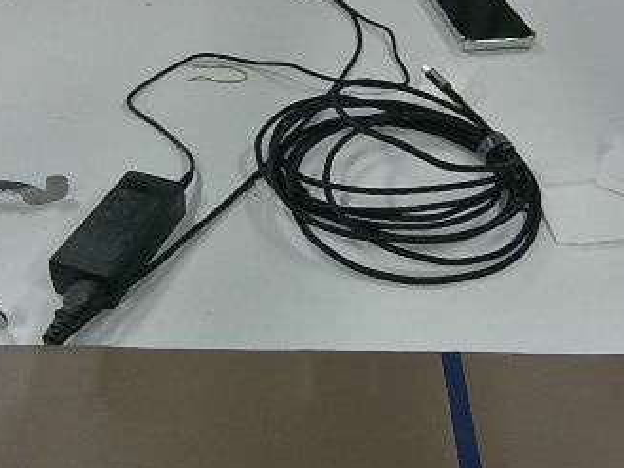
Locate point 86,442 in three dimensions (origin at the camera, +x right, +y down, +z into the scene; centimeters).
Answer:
(-10.2, 9.5, 41.5)

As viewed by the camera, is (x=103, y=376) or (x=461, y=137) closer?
(x=103, y=376)

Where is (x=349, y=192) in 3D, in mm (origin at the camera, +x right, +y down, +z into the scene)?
(29, -32, 676)

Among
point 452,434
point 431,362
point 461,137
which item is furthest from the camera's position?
point 461,137

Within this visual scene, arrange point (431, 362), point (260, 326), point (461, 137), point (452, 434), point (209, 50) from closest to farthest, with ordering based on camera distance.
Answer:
point (452, 434)
point (431, 362)
point (260, 326)
point (461, 137)
point (209, 50)

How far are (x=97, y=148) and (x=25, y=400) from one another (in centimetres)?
32.5

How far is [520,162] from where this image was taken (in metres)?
0.69

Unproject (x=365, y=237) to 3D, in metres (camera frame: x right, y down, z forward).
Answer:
(0.038, 0.003, 0.635)

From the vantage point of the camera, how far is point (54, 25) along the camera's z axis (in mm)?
877

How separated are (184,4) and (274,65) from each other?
0.504 feet

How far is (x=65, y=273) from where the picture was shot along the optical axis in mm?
576

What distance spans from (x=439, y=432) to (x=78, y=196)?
36.4 cm

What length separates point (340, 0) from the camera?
36.63 inches

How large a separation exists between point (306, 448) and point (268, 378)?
4.5cm

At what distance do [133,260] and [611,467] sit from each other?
1.065ft

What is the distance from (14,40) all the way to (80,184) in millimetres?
250

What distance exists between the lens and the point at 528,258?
2.068 feet

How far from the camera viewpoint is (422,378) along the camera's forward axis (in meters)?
0.45

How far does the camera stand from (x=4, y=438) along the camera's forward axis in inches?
16.37

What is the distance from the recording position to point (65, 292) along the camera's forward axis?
0.59 meters

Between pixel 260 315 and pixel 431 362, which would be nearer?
pixel 431 362

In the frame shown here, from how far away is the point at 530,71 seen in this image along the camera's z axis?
83.4 cm
